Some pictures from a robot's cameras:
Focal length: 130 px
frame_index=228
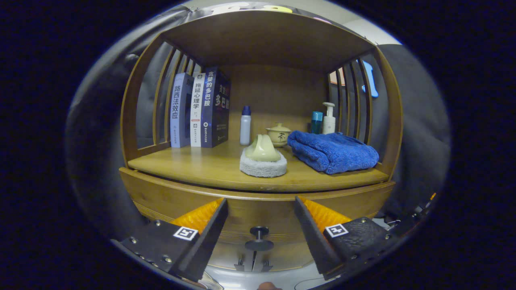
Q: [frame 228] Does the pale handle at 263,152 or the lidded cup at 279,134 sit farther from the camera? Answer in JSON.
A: {"estimate": "lidded cup"}
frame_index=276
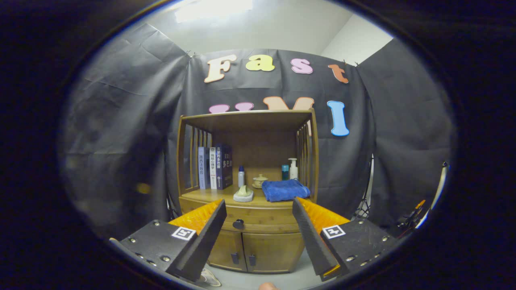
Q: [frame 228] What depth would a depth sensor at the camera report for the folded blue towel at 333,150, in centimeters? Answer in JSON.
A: {"estimate_cm": 18.8}
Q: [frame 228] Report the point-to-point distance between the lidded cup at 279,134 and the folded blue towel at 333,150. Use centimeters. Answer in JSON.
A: {"estimate_cm": 20.1}
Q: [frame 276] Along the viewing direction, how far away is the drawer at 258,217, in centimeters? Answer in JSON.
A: {"estimate_cm": 39.9}
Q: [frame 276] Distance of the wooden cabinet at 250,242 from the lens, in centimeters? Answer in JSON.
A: {"estimate_cm": 38.8}
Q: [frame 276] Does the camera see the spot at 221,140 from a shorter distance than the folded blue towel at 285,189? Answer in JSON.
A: {"estimate": false}
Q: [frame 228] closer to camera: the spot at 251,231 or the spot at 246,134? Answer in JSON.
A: {"estimate": "spot at 251,231"}
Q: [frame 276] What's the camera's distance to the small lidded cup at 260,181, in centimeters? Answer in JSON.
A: {"estimate_cm": 64.8}
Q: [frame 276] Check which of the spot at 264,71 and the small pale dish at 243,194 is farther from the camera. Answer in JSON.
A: {"estimate": "spot at 264,71"}
